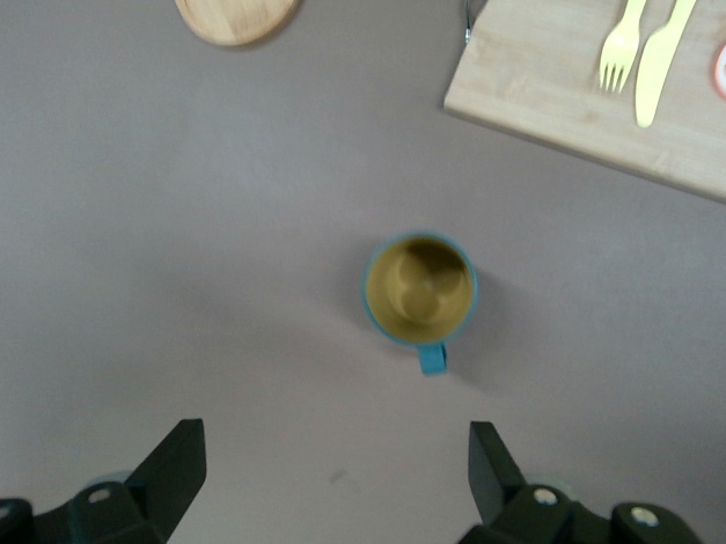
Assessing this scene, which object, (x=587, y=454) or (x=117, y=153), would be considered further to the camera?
(x=117, y=153)

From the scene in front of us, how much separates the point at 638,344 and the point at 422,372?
7.32 inches

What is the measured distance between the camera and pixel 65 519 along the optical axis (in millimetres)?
99

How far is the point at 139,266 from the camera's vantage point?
1.559 ft

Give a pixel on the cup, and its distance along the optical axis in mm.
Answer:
(419, 289), 410 mm

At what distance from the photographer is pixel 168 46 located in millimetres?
473

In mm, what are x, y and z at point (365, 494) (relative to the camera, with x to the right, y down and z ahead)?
(2, 212, 421)

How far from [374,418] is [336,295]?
121 millimetres

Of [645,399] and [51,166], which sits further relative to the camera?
[51,166]

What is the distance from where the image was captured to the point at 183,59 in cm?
46.9

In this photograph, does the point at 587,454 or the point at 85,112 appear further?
the point at 85,112

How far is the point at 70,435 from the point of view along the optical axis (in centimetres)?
48.9

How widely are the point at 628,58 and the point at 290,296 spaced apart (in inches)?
14.07

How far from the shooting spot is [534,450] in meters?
0.392

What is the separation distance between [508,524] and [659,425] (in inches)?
14.34

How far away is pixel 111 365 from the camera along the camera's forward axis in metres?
0.480

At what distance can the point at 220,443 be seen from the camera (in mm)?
452

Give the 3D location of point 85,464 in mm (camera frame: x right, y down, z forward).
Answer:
(-303, 210, 484)
